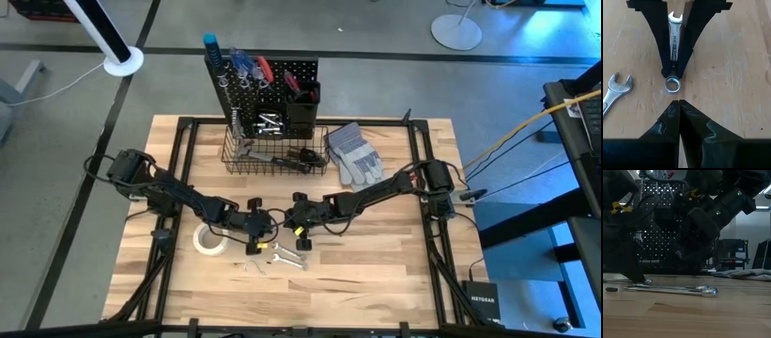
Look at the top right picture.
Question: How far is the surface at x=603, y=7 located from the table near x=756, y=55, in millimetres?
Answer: approximately 205 mm

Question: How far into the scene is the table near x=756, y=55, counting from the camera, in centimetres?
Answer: approximately 19.1 cm

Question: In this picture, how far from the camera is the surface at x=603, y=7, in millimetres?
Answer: approximately 187 mm

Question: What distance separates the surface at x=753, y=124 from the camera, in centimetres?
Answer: approximately 15.6 cm

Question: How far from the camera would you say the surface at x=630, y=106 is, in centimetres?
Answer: approximately 14.2 cm

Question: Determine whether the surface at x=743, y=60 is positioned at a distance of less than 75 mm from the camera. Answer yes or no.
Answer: no

